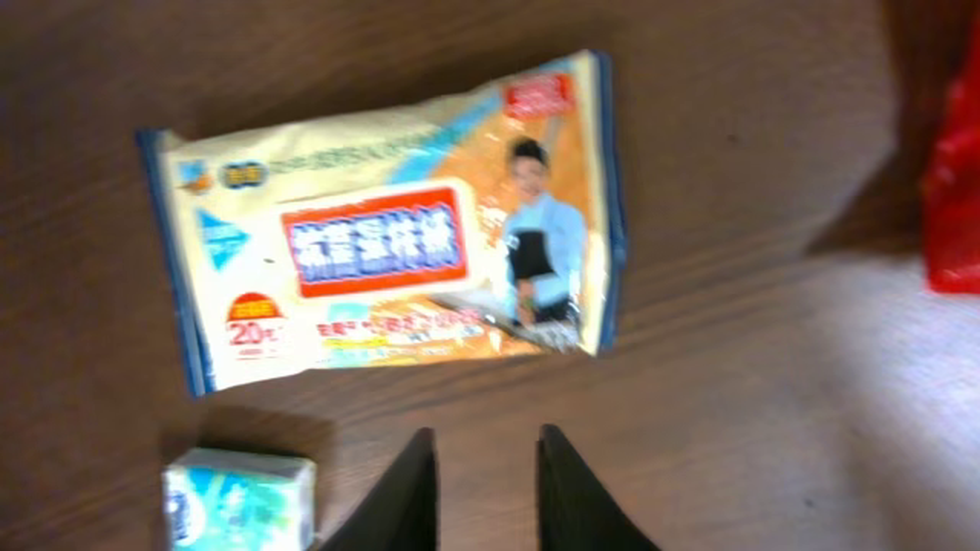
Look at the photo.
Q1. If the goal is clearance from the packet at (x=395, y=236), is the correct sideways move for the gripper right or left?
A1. right

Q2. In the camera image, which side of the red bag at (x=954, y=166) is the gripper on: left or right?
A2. left

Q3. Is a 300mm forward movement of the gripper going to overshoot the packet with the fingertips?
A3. yes

